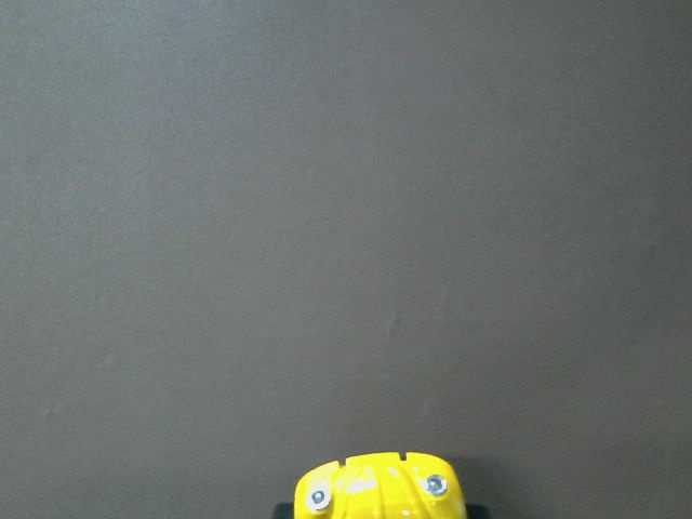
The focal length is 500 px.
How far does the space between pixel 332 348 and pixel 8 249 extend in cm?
12.3

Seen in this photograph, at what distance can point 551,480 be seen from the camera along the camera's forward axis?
6.54 inches

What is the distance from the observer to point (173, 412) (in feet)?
0.571

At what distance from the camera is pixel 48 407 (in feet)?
0.578

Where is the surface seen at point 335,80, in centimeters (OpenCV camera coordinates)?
(-0.4, -6.6, 18.2)

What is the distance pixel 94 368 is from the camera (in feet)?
0.580

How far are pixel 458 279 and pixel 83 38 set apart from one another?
16.5 centimetres

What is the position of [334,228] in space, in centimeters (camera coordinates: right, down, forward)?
(-0.4, -1.2, 17.7)

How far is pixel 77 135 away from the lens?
0.185 metres

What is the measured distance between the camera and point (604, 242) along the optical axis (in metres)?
0.172

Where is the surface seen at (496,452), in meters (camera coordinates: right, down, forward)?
(0.050, 0.063, 0.168)

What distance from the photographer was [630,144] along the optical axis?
0.574 feet

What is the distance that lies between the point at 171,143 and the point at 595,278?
157 mm

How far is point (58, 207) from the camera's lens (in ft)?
0.599

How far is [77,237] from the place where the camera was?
7.14 inches

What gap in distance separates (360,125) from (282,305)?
70mm

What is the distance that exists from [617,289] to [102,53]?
20.4 cm

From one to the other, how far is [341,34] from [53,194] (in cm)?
12.0
